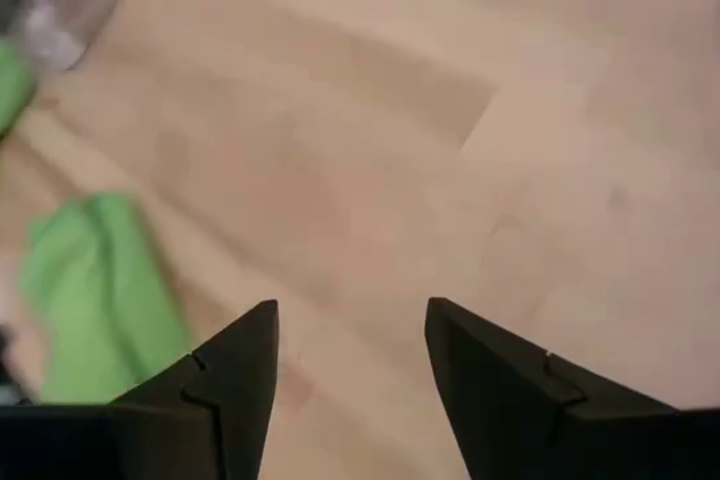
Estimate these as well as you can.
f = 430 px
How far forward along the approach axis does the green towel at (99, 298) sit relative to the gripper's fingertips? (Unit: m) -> 0.220 m from the fingertips.
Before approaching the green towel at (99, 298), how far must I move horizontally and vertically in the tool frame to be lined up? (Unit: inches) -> It's 7.3 in to the left and 4.4 in down.
